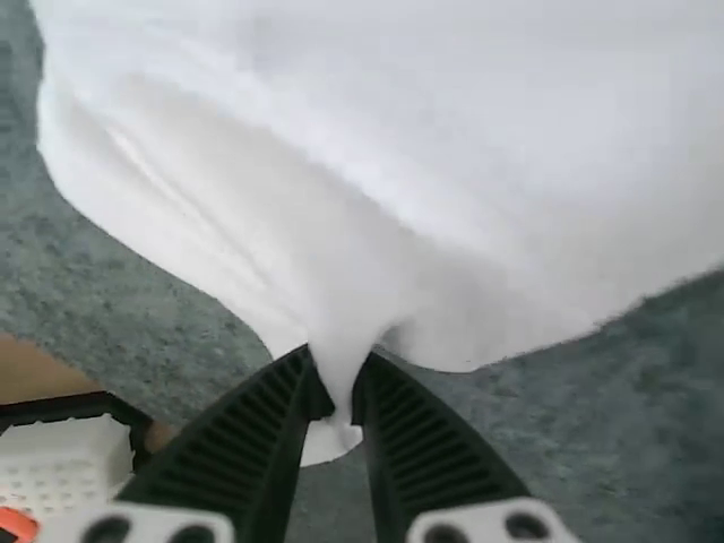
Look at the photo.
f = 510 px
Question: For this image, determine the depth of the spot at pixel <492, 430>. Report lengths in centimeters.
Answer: 15.9 cm.

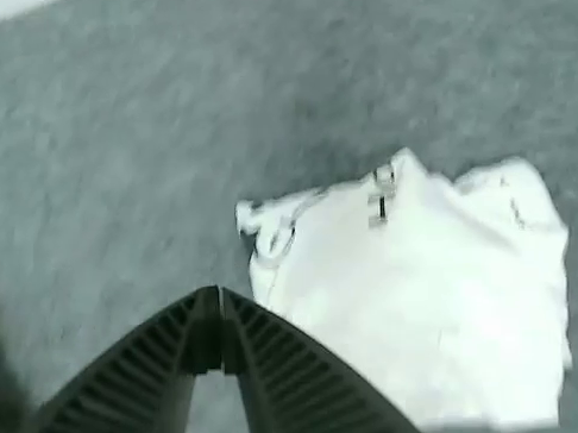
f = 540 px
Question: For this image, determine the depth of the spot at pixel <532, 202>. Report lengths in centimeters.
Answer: 29.6 cm.

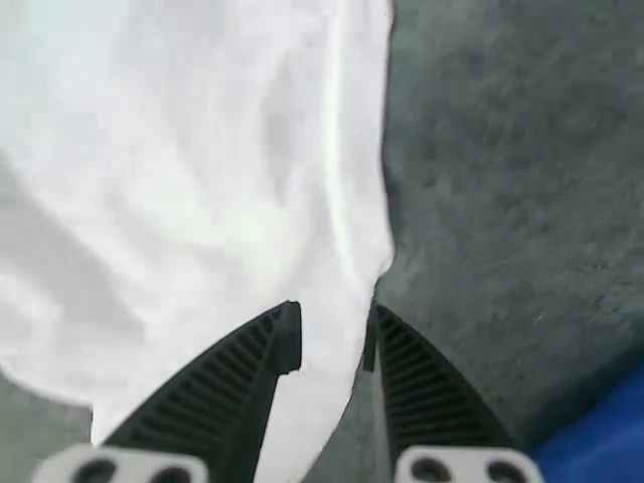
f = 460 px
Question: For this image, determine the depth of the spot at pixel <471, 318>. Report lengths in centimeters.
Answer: 23.5 cm.

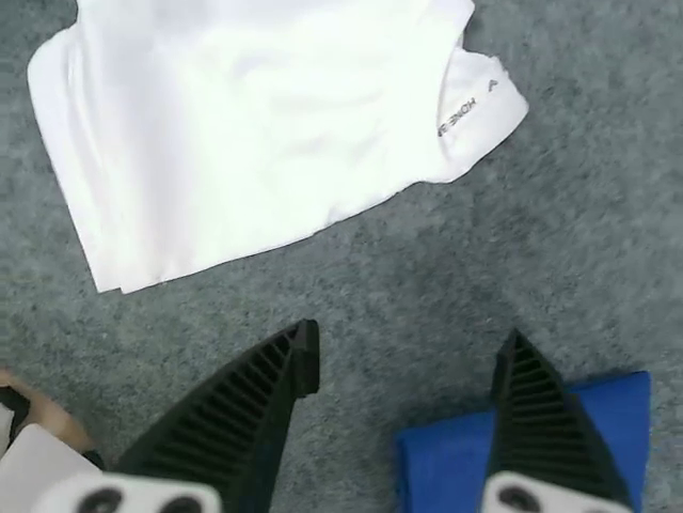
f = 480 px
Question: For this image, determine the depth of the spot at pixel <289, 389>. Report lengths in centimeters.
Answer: 11.4 cm.

